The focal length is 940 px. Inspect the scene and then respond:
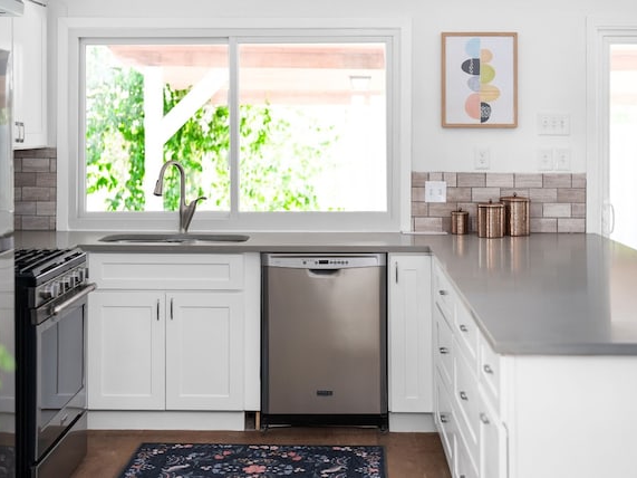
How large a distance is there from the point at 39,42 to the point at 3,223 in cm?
219

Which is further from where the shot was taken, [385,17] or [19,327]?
[385,17]

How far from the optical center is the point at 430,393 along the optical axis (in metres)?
4.14

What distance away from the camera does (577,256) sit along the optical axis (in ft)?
12.3

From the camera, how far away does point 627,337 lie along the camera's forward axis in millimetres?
1985

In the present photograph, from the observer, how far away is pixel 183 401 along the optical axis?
415 centimetres

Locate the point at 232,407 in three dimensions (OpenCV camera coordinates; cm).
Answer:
(-38, 75, 416)

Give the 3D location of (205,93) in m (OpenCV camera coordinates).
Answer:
(-0.57, -0.74, 4.74)

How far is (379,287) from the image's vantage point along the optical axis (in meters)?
4.09

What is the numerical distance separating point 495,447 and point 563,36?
116 inches

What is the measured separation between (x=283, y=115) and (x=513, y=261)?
64.7 inches

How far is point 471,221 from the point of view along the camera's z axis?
467 centimetres

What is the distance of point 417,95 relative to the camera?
4633 millimetres

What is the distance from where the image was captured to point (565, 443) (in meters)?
1.97

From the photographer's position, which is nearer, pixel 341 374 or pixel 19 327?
pixel 19 327

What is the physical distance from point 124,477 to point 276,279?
41.4 inches

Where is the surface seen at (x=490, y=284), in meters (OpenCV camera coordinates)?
(0.54, 0.14, 2.93)

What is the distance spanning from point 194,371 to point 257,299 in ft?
1.37

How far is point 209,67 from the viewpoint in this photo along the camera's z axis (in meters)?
4.74

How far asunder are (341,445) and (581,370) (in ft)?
7.16

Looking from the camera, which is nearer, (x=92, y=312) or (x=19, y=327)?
(x=19, y=327)
